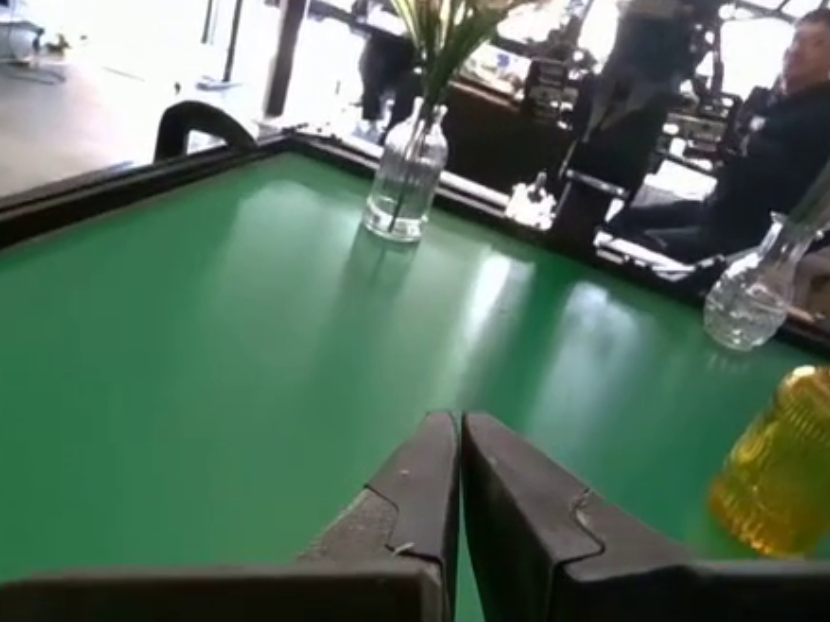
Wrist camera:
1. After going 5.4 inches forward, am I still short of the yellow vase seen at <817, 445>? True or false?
true
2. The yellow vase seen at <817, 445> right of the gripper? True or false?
true
